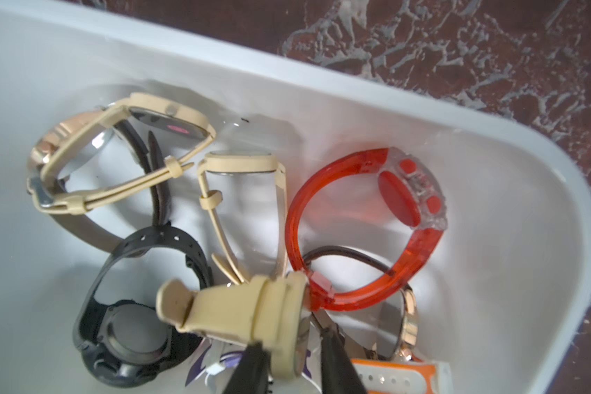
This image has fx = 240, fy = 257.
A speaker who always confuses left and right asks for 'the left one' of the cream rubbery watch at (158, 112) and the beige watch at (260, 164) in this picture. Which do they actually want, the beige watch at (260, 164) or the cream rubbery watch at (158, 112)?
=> The beige watch.
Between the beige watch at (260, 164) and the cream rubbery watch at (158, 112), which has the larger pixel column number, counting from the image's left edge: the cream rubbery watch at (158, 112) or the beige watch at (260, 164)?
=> The beige watch.
